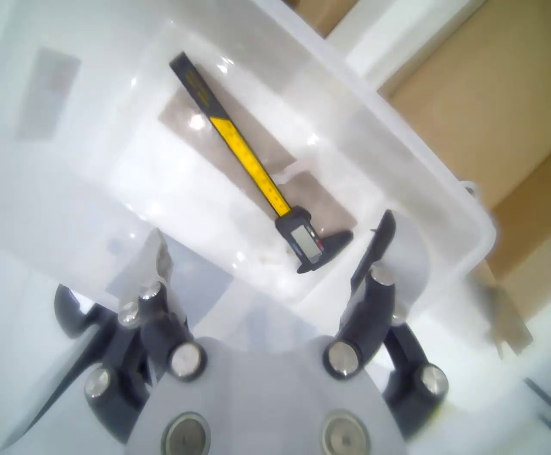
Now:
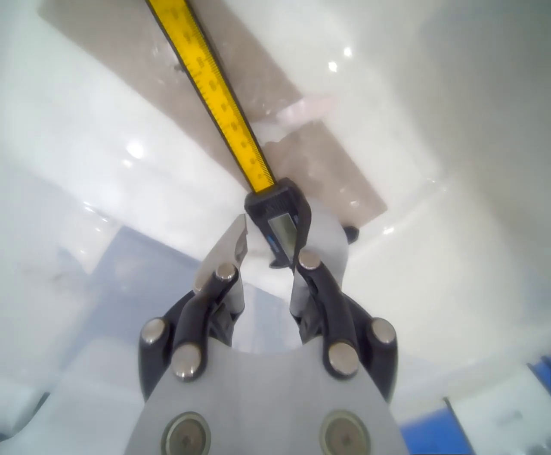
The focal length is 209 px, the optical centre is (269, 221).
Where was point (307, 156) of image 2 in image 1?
[302, 191]
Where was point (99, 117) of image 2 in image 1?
[182, 173]
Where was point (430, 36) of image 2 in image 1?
[361, 124]
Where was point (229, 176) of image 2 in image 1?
[255, 205]
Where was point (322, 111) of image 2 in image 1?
[308, 166]
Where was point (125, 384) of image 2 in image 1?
hidden
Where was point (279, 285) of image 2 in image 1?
[289, 291]
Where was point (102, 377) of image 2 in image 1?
hidden
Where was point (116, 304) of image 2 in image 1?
hidden
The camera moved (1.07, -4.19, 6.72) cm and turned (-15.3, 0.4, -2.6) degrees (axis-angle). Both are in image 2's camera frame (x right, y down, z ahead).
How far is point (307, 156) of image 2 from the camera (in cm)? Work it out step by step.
In image 1: (302, 191)
Lens distortion: small
Corrected for the turn = (302, 191) rotated by (15.3, -0.4, 2.6) degrees = (306, 132)
Disparity in y = 132 - 156 = -24 px
Pixels from centre = 132 - 221 = -89 px
Depth = (focal length * move down - pixels from centre * move ahead) / disparity = (209 * (-4.19) - (-89) * 6.72) / (-24) = (-875.71 - (-598.08)) / (-24) = -277.63 / (-24) = 11.6 cm
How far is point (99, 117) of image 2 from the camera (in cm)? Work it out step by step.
In image 1: (182, 173)
Lens distortion: too large to triangulate
Estimated depth ≈ 10.6 cm
